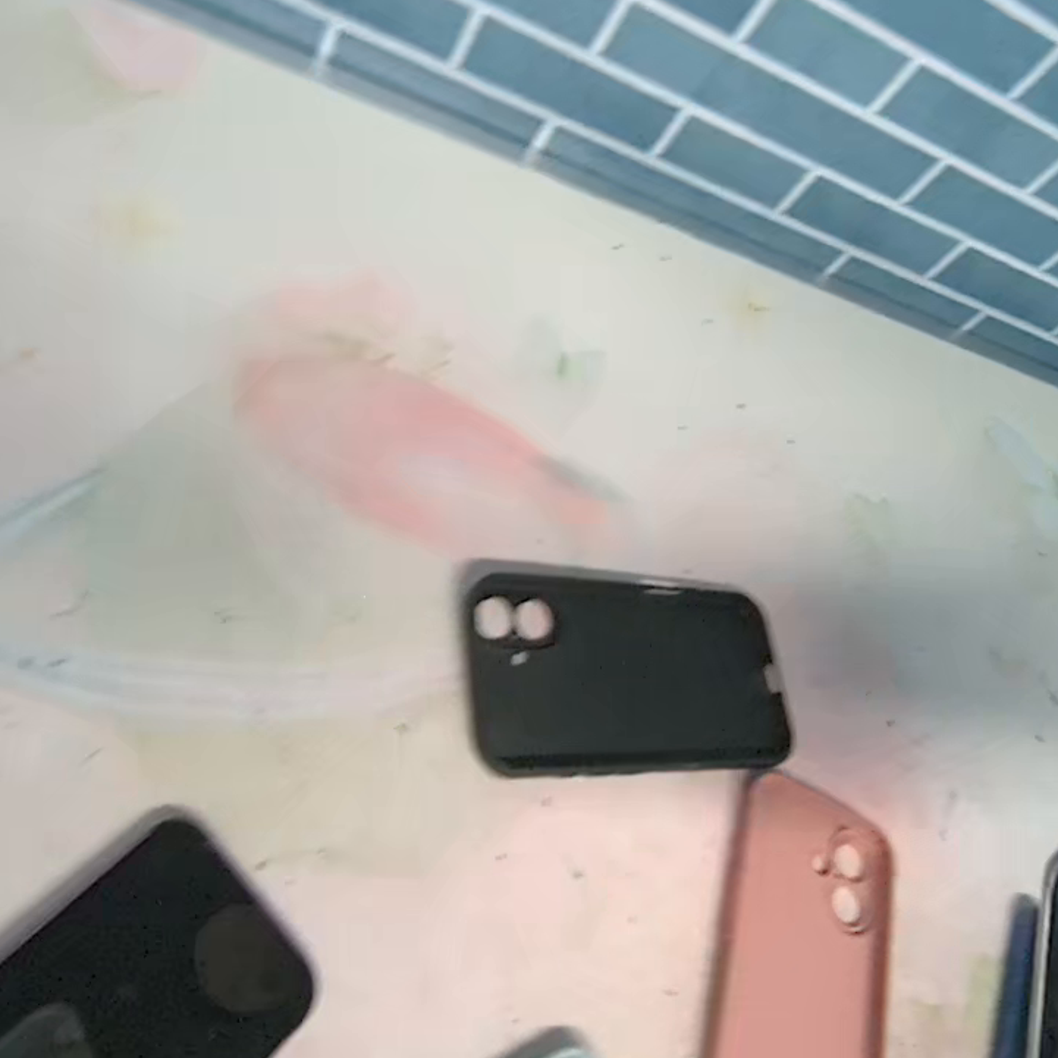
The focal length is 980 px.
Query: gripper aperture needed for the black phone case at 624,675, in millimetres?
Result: I'd put it at 77 mm.
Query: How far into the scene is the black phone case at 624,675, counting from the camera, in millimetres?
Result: About 408 mm.
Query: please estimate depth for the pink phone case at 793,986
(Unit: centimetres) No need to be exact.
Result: Somewhere near 39 cm.
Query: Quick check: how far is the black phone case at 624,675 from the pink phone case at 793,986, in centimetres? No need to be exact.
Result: roughly 13 cm
